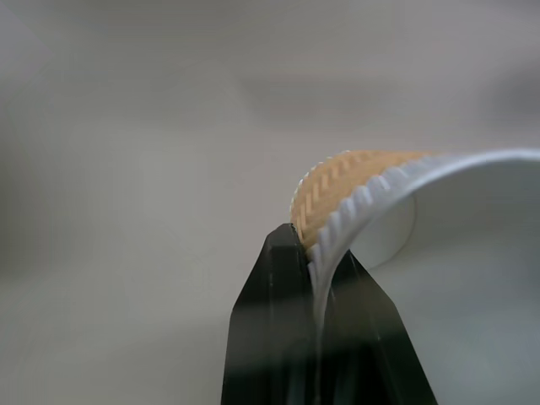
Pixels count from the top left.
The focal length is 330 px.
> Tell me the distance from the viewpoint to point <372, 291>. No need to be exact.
It's 7 centimetres away.
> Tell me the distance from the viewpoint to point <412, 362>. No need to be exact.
It's 6 centimetres away.
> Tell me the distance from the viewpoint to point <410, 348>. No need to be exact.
It's 6 centimetres away.
